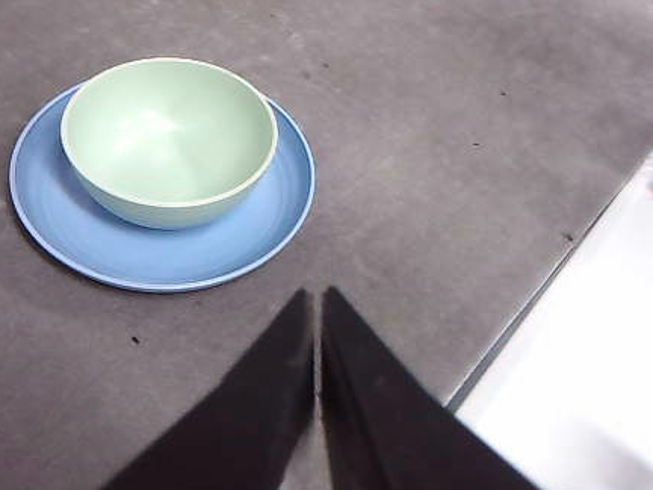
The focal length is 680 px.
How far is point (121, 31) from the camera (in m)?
0.60
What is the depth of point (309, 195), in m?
0.49
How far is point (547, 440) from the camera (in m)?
0.41
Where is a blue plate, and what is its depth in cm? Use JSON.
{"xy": [127, 256], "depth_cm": 43.9}
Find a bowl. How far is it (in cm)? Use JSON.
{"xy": [167, 136], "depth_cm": 51.0}
